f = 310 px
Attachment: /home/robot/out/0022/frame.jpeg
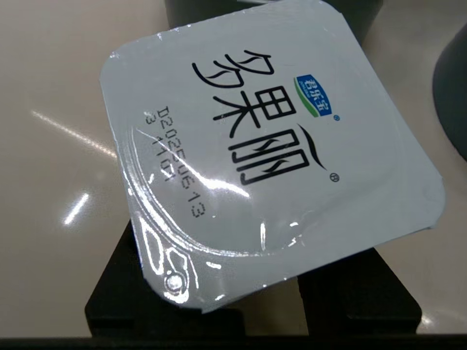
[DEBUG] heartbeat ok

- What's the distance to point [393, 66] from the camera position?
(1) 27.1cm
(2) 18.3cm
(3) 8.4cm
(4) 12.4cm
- 2
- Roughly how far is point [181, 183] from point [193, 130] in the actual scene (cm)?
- 1.4cm
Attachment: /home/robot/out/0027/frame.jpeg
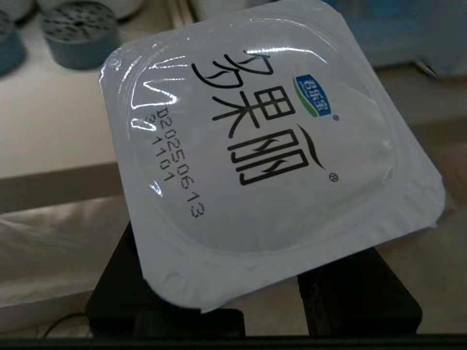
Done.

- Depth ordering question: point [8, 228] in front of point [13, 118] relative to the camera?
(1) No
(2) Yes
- 1
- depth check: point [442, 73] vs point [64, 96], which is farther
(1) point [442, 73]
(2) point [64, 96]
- 1
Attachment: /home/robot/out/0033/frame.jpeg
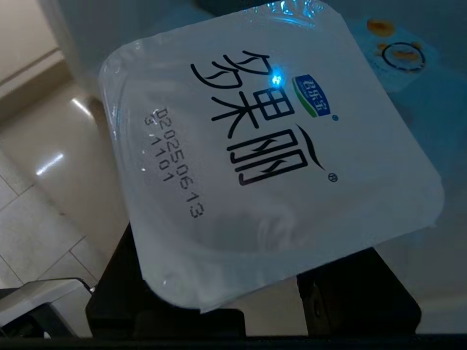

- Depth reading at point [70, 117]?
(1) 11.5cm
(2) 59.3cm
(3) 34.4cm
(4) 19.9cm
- 3
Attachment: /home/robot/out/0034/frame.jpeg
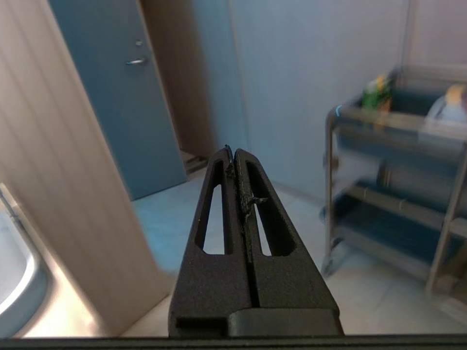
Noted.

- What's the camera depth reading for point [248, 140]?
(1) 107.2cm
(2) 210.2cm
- 2
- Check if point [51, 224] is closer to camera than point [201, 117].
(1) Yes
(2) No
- 1
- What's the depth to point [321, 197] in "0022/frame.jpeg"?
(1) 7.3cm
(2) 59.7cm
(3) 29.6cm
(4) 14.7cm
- 1
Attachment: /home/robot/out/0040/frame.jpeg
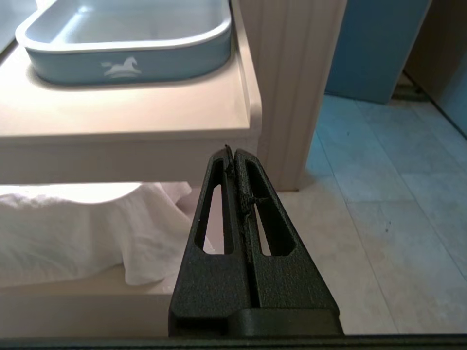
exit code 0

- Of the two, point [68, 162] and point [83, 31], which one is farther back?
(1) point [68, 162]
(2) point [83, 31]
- 2
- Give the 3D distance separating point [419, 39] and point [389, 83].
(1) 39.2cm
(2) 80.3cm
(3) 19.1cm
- 1
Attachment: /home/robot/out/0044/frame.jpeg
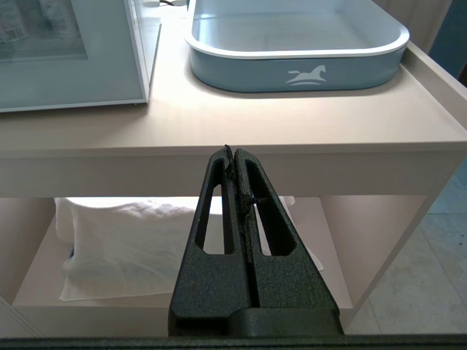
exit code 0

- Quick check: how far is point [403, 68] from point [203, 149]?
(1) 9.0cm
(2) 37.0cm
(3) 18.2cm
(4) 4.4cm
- 2
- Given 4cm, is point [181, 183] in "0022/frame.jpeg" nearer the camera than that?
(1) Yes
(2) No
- 2
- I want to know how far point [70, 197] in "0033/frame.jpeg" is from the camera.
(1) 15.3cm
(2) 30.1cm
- 2
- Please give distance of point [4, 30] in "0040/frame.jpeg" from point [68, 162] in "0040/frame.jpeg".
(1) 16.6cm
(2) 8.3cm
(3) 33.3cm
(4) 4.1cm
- 3
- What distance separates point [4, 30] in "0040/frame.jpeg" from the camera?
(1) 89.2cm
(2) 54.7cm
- 2
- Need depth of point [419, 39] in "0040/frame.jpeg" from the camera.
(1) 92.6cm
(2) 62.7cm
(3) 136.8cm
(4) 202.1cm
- 4
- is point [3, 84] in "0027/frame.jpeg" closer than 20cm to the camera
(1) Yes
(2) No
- 2
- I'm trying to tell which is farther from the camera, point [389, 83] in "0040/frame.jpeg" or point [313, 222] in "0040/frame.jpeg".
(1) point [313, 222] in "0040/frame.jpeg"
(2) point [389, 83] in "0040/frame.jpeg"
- 2
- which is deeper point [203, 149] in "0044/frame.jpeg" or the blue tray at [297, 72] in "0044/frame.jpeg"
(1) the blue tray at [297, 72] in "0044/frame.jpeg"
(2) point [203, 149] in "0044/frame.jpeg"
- 1
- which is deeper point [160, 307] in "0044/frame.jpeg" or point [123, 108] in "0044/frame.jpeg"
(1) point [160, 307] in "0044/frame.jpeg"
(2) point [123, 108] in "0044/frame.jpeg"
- 1
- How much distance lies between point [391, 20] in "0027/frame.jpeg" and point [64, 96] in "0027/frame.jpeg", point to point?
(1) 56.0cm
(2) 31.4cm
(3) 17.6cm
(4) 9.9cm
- 1
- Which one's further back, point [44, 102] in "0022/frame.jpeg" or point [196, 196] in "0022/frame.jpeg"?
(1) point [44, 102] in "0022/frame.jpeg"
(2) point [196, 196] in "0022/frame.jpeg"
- 1
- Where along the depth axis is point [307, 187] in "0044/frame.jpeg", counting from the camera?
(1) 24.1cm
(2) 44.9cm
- 2
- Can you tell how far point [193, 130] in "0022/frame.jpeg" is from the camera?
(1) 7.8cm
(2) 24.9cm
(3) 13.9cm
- 1
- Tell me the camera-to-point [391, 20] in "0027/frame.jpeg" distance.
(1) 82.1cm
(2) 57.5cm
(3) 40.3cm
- 2
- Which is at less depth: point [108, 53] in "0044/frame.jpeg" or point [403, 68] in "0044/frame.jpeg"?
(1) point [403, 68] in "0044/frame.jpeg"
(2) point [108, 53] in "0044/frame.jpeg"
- 2
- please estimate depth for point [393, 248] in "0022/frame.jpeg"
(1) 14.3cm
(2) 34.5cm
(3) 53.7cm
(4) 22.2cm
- 1
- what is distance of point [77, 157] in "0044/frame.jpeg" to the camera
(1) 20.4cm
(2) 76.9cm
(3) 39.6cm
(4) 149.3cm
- 3
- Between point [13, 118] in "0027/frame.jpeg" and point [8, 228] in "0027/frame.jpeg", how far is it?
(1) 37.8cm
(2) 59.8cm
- 1
